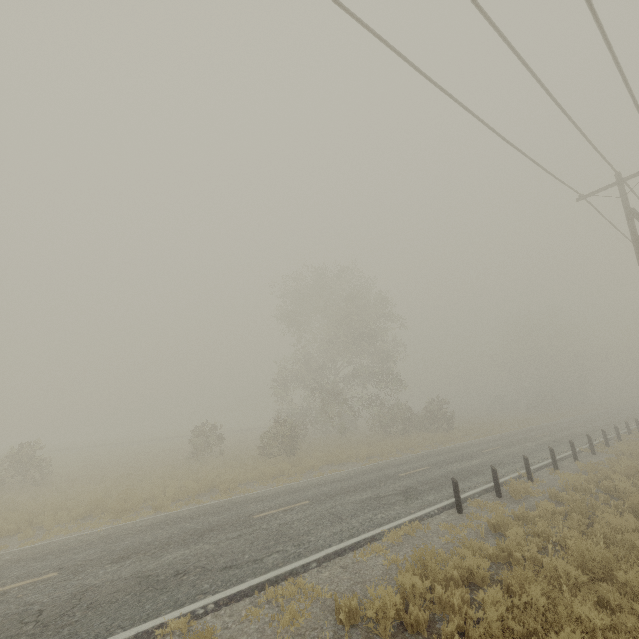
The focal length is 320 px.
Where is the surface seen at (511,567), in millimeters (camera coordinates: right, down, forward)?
(4300, 5551, 7148)

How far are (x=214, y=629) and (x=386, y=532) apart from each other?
16.8 ft

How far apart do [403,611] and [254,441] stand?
3403 cm

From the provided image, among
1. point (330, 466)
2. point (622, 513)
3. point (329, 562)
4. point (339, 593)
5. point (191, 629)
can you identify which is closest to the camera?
point (191, 629)

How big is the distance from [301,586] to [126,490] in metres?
11.6

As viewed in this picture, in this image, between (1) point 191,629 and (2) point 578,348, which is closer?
(1) point 191,629

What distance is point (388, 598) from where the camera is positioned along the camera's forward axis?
530 cm

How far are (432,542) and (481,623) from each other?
11.9 feet

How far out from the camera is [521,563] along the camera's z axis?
23.3 ft

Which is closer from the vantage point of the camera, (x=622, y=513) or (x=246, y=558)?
(x=246, y=558)

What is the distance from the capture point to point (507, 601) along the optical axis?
5.45 m

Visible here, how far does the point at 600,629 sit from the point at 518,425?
106ft

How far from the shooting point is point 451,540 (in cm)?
852

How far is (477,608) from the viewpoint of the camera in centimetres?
593

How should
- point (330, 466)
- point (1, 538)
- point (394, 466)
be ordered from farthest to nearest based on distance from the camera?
point (330, 466) → point (394, 466) → point (1, 538)

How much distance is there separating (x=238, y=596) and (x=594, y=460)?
18.4 metres

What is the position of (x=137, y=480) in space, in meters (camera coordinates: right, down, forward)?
(-10.80, 9.56, 18.94)

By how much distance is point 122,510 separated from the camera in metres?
13.3

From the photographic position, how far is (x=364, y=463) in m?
20.1

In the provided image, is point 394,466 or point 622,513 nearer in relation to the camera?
point 622,513
